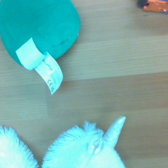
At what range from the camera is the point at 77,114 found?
16.58 inches

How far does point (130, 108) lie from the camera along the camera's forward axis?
0.42 meters

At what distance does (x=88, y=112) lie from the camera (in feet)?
1.38

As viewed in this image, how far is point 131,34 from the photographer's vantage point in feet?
1.40

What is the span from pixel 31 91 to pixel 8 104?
0.102ft

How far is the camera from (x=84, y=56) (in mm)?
426

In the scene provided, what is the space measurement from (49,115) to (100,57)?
0.297 feet

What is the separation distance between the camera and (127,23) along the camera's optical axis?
0.43 meters

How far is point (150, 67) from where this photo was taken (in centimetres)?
42.4

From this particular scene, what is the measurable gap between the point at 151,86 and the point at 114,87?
4.3 cm

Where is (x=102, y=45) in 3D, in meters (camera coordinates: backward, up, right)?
(-0.426, 0.045, 0.021)

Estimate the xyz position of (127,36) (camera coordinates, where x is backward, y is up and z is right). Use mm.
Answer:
(-426, 56, 50)

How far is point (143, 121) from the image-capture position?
0.42 m

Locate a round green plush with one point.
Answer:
(37, 21)

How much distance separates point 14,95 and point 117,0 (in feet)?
0.54
